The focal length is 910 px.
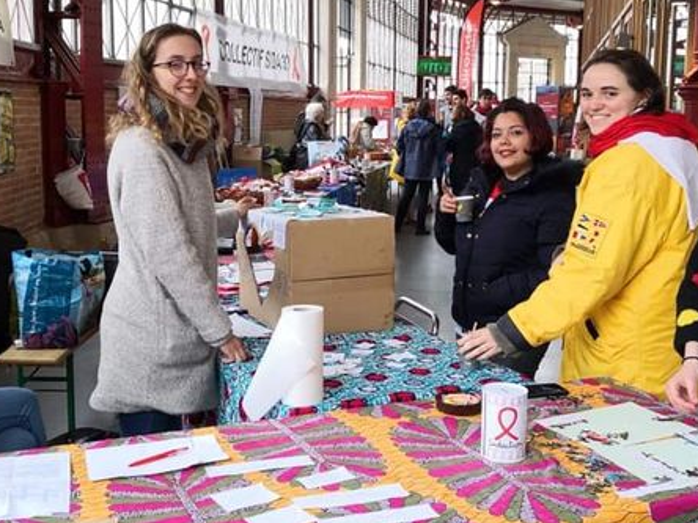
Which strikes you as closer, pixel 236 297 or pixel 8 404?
pixel 8 404

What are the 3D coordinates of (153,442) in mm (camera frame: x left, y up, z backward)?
(348, -322, -1623)

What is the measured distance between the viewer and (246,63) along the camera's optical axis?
1207 centimetres

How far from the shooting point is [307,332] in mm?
1951

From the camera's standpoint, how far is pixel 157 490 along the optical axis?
4.64ft

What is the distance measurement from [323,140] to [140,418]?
9.57 metres

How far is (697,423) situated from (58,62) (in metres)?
6.33

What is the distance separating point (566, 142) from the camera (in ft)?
49.6

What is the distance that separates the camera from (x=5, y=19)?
234 inches

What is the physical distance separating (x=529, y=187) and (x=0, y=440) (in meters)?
1.70

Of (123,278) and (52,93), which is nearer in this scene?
(123,278)

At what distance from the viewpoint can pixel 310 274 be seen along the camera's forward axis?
2.54m

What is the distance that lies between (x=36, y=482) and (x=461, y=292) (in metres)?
1.63

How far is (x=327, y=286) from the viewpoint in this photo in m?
2.59

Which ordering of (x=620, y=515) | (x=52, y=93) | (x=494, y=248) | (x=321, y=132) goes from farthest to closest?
(x=321, y=132), (x=52, y=93), (x=494, y=248), (x=620, y=515)

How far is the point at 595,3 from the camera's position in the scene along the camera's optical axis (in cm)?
1907

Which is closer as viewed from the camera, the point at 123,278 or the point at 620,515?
the point at 620,515

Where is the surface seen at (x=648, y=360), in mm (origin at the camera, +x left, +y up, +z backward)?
(-662, -219, -2011)

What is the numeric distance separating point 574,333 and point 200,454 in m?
1.03

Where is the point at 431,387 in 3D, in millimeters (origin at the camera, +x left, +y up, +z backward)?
(-201, -307, -2220)

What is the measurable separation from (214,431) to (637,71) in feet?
4.13

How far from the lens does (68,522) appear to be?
129 cm

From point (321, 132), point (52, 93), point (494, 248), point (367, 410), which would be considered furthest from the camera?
point (321, 132)
